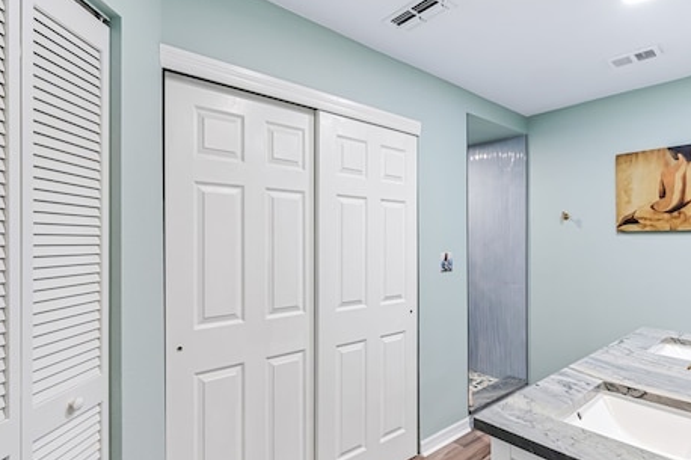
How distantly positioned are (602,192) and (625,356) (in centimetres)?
175

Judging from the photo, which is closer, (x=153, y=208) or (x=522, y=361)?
(x=153, y=208)

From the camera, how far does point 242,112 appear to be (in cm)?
168

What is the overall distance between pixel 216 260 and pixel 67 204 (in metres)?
0.63

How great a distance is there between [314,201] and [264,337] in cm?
71

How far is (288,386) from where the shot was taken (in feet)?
5.97

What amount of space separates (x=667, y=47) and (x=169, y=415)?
10.5ft

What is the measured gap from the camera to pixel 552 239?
327 centimetres

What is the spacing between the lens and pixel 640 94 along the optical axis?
281 centimetres

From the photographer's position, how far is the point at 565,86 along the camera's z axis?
2.79m

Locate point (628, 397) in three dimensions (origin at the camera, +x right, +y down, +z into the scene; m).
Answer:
(0.98, 0.58, 1.30)

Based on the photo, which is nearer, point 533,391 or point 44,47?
point 44,47

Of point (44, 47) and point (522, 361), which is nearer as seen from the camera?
point (44, 47)

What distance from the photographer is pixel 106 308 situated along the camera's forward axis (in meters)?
1.17

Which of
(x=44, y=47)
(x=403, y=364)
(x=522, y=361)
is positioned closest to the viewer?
(x=44, y=47)

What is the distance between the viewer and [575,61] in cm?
240

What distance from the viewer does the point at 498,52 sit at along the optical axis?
2.28m

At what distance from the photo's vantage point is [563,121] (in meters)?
3.23

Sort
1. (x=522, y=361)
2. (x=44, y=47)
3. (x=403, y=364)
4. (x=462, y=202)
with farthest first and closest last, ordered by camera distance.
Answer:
(x=522, y=361)
(x=462, y=202)
(x=403, y=364)
(x=44, y=47)

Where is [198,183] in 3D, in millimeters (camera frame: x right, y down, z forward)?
(-610, -190, 1563)

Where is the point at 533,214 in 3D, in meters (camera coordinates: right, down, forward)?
(1.69, -0.13, 3.42)

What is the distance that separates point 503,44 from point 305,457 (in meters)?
2.49

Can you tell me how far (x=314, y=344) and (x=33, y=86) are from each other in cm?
149
